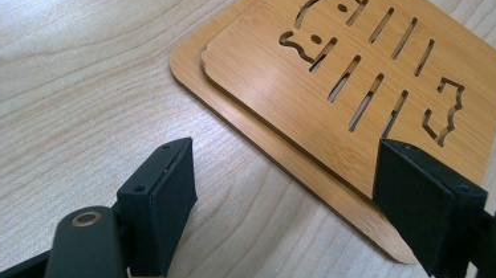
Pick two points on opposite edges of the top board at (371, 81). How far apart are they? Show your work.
Real size ≈ 14.0 cm
Endpoints: (258, 0), (486, 164)
Size in pixels = √((486 − 258)² + (164 − 0)²) = 281 px
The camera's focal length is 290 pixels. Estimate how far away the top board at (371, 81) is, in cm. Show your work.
Distance from the camera = focal length × real size ÷ size in pixels = 290 × 14.0 ÷ 281 = 14.4 cm
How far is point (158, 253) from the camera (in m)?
0.07
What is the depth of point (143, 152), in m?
0.11
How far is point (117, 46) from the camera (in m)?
0.12
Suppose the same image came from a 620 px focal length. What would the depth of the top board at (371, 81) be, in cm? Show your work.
Distance from the camera = focal length × real size ÷ size in pixels = 620 × 14.0 ÷ 281 = 30.9 cm
